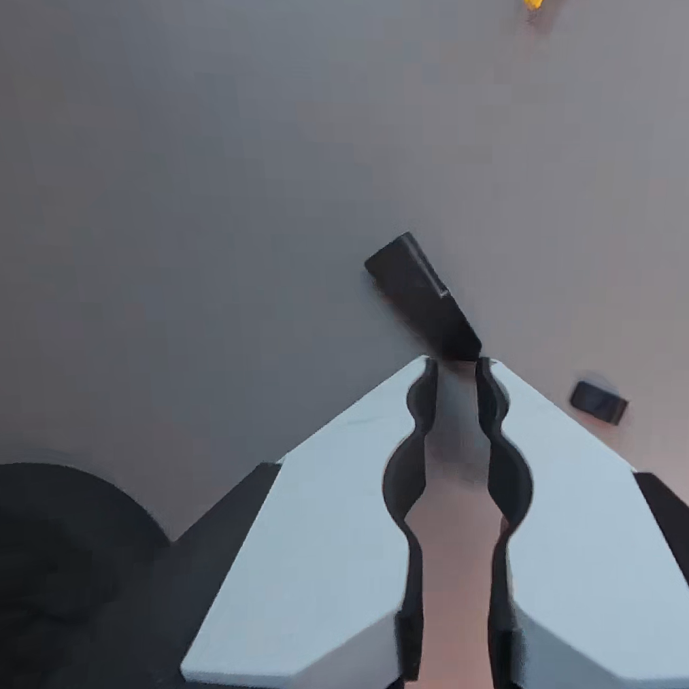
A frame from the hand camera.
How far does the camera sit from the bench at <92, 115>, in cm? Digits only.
17.1
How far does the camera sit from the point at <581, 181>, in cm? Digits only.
14.5
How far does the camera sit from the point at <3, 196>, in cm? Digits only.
17.7
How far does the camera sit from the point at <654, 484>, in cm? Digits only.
8.1
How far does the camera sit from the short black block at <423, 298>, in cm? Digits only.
15.0
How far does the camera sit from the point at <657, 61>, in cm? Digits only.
13.9
